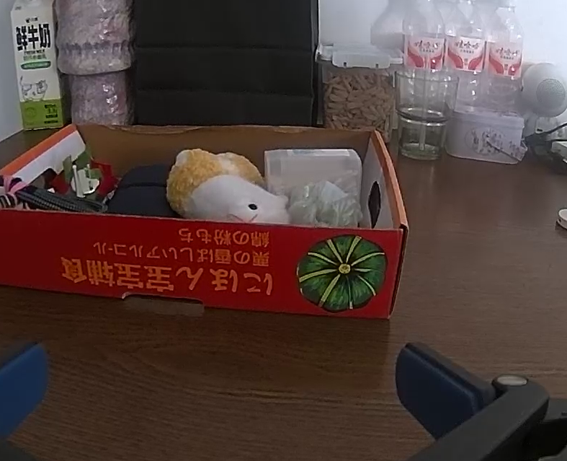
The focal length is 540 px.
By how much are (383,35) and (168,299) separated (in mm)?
572

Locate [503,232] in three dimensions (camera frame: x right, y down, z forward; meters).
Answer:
(0.220, 0.003, 0.504)

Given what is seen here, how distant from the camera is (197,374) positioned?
1.047 feet

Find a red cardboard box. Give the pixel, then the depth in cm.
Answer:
[150, 268], 36.6 cm

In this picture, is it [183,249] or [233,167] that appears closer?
[183,249]

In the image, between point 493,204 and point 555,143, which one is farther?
point 555,143

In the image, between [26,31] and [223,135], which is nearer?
[223,135]

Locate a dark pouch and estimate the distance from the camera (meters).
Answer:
(143, 189), 0.488 meters

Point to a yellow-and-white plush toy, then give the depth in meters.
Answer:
[222,189], 0.426 meters

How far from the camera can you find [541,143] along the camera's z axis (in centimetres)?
73.5

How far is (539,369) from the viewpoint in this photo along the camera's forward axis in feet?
1.062

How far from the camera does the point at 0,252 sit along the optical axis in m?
0.371

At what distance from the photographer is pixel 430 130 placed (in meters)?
0.677

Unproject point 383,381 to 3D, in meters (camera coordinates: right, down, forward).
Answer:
(0.063, 0.092, 0.318)

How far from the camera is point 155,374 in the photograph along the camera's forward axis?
1.035ft

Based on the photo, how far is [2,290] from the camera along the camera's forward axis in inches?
15.20

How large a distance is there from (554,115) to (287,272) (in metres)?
0.595

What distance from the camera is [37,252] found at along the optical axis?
1.204 feet

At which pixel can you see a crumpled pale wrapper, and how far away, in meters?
[323, 203], 0.426 meters

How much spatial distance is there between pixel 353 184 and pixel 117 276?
0.726ft

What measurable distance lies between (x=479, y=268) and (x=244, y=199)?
0.688ft
